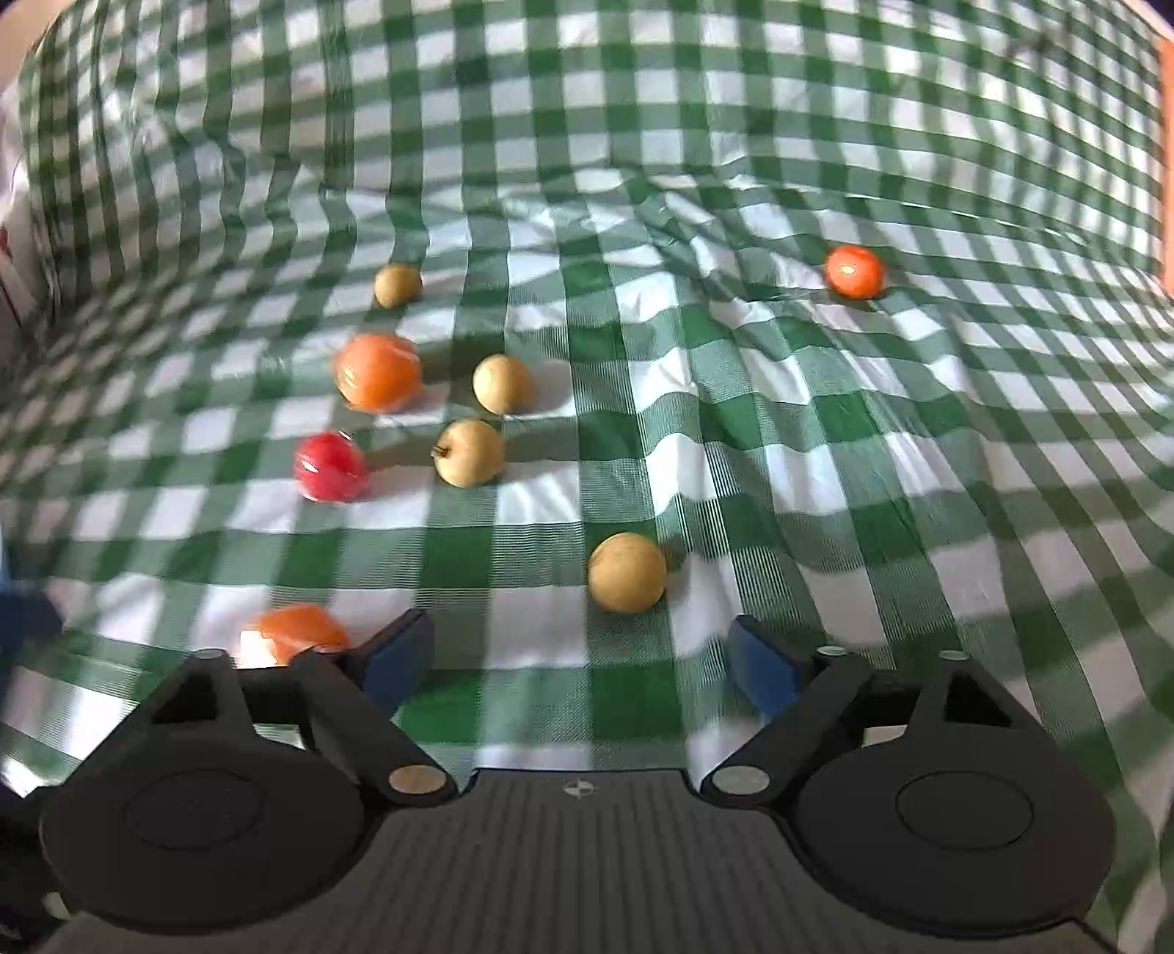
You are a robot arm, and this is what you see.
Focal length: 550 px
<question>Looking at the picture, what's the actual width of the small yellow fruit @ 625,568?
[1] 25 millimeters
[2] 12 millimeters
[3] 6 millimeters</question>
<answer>1</answer>
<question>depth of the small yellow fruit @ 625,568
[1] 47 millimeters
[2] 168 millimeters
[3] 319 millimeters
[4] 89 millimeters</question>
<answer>2</answer>
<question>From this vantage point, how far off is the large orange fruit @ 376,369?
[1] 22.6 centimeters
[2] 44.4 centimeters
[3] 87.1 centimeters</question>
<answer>1</answer>
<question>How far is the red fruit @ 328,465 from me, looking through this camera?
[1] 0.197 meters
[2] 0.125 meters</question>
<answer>1</answer>
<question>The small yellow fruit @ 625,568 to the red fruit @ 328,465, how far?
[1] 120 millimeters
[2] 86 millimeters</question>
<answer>1</answer>
